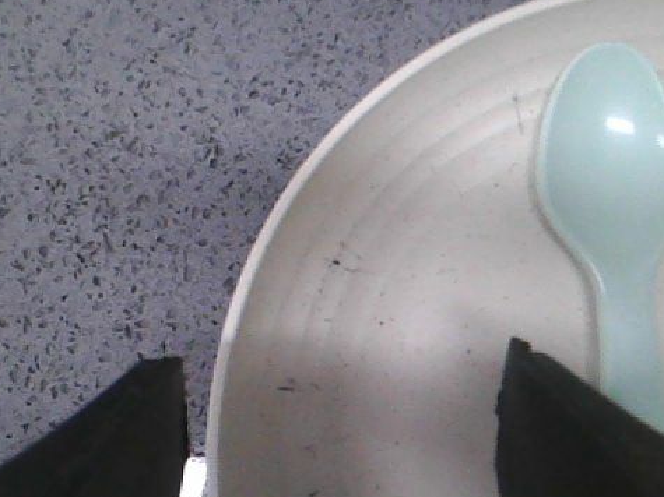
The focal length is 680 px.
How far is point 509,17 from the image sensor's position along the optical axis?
0.150 m

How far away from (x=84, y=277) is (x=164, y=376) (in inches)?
3.35

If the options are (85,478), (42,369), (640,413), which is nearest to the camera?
(85,478)

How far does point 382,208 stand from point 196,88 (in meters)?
0.064

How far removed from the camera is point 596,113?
16.0 cm

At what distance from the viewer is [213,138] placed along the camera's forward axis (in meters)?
0.184

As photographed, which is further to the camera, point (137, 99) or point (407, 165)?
point (137, 99)

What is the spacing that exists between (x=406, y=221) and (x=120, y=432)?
96 mm

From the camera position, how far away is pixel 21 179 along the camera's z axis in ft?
0.619

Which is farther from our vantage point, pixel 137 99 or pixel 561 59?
pixel 137 99

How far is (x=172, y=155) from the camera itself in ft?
0.606

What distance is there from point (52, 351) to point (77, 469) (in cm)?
10.8

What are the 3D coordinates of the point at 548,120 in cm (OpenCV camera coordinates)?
(5.2, -3.1, 16.3)

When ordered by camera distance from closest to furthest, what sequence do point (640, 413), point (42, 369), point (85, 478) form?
point (85, 478) → point (640, 413) → point (42, 369)

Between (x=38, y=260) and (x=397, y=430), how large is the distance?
0.340 ft

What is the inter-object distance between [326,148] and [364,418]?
63mm

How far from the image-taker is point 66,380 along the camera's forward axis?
0.577 feet

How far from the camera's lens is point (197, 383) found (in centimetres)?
17.2

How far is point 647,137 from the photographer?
15.8cm

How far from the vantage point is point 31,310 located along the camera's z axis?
0.593 ft

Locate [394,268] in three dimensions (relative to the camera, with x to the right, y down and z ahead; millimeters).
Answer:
(15, 5, 167)

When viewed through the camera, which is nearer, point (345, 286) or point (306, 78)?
point (345, 286)

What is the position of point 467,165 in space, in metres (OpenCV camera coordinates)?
(0.034, -0.021, 0.169)
